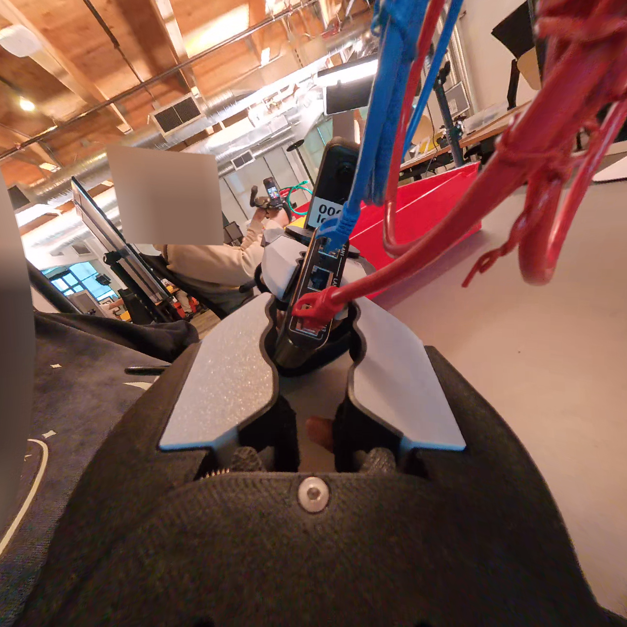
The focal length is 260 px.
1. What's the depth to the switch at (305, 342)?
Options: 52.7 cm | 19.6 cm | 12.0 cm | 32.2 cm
12.0 cm
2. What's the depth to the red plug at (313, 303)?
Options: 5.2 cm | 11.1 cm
11.1 cm
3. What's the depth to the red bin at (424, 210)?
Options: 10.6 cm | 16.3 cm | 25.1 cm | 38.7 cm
38.7 cm
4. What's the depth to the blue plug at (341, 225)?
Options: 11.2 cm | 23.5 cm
11.2 cm
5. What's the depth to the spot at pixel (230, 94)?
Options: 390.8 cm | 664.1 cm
390.8 cm
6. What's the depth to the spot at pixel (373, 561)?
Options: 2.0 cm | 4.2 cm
4.2 cm
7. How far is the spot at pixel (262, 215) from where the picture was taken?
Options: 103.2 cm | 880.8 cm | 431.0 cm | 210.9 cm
103.2 cm
